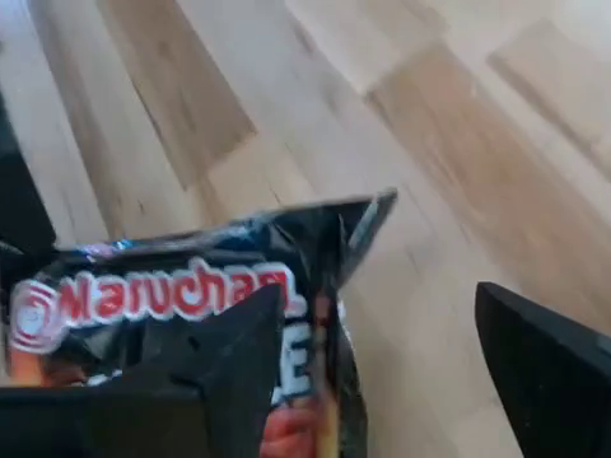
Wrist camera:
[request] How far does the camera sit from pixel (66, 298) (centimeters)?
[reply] It's roughly 13.8 cm from the lens.
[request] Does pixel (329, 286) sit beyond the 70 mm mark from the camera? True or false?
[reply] True
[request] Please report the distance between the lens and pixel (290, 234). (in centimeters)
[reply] 11.8 cm or so.
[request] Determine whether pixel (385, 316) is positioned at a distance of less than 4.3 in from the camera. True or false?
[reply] False
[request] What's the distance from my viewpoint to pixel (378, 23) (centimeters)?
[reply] About 17.5 cm.
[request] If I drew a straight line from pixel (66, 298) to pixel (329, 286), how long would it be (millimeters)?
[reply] I get 85 mm.
